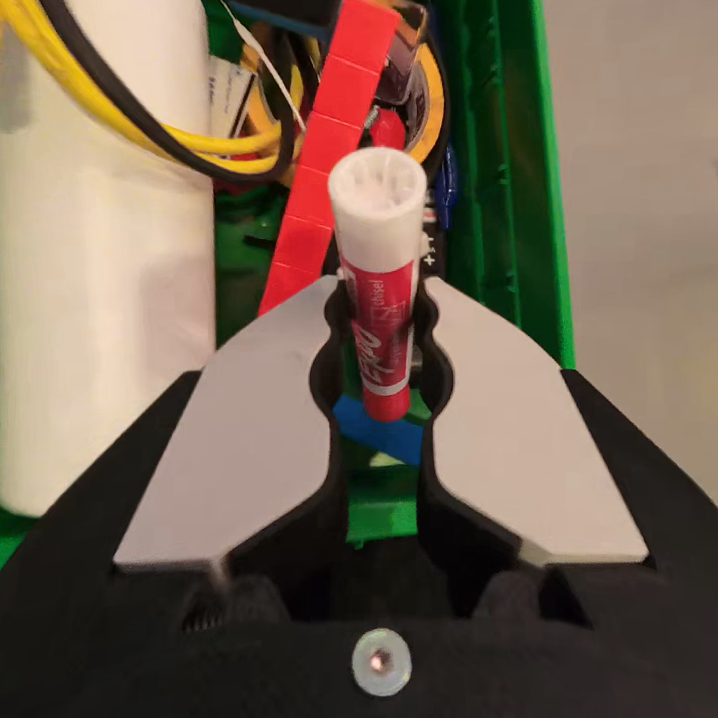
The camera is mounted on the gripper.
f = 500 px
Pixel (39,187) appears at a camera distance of 15.9 centimeters.
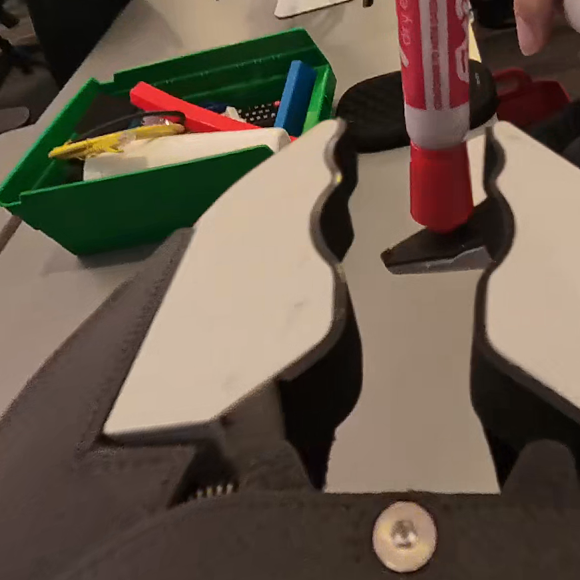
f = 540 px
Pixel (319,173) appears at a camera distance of 10.5 centimeters.
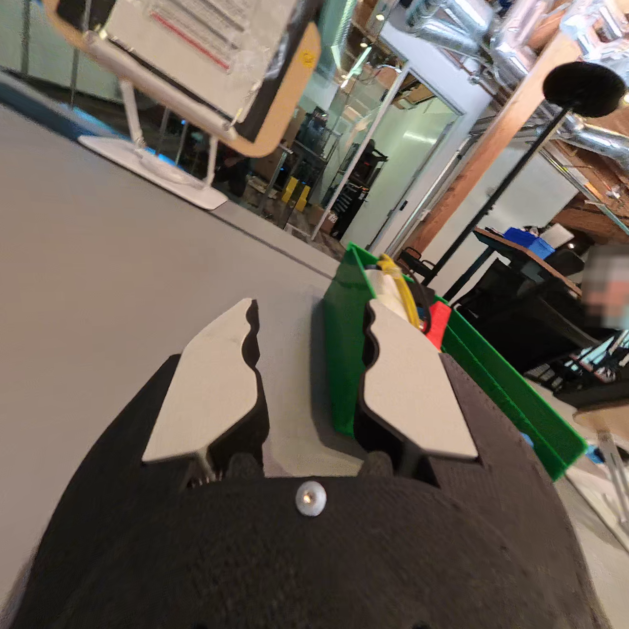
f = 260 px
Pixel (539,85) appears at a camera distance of 227.7 centimeters.
